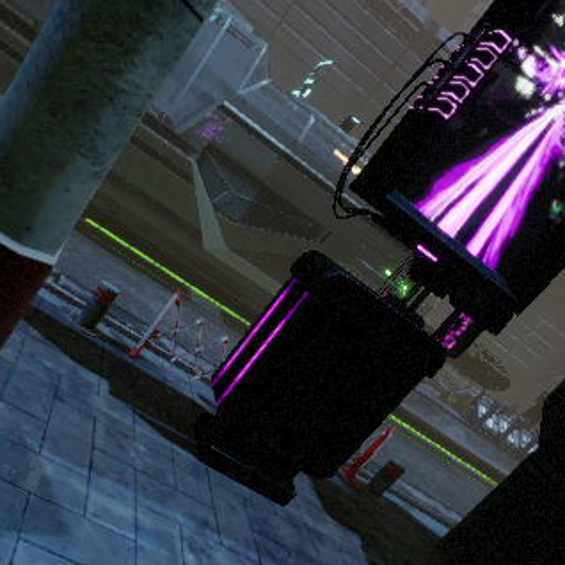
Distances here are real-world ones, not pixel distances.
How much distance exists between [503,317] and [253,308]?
1055cm

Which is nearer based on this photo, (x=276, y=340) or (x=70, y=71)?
(x=70, y=71)

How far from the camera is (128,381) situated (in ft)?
19.1

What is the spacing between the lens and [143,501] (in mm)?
4199

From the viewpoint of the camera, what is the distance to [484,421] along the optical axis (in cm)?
2168

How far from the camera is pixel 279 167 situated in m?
13.9

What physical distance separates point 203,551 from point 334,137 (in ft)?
40.9

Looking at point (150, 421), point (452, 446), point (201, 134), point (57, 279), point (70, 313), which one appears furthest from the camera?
point (452, 446)

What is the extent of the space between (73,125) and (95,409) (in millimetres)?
2641

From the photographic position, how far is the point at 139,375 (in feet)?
20.1

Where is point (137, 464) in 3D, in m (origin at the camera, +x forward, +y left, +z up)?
(4.59, 1.25, -1.56)

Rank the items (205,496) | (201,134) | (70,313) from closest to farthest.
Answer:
(205,496), (70,313), (201,134)

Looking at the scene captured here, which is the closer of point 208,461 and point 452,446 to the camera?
point 208,461

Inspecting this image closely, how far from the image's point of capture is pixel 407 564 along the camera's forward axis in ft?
22.2

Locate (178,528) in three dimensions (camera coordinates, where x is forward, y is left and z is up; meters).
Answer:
(4.23, 0.83, -1.93)

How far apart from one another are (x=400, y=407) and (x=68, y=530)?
51.2 ft

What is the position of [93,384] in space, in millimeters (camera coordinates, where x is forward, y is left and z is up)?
(5221, 1853, -998)

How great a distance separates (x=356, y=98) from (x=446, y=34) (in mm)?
5796

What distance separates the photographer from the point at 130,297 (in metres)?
11.9

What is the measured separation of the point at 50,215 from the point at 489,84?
12.0 ft

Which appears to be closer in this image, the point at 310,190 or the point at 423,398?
the point at 310,190

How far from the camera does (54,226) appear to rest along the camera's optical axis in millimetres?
3529

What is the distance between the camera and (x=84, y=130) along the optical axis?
131 inches
